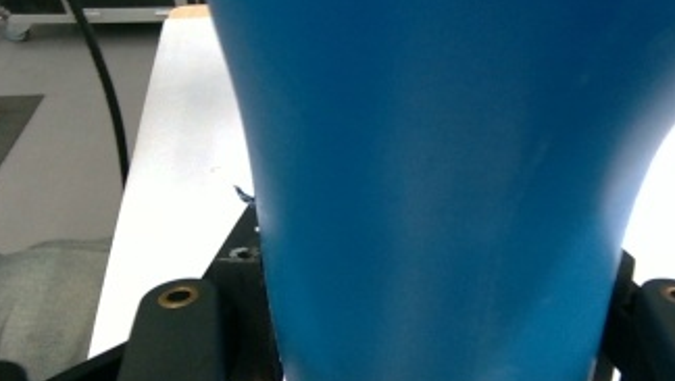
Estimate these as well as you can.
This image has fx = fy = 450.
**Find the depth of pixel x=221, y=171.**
about 0.334 meters

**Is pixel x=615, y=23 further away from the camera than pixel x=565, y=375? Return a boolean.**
false

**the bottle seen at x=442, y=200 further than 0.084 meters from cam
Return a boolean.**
false

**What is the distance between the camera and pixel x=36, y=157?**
about 1.361 meters

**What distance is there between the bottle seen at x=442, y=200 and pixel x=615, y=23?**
about 0.024 meters

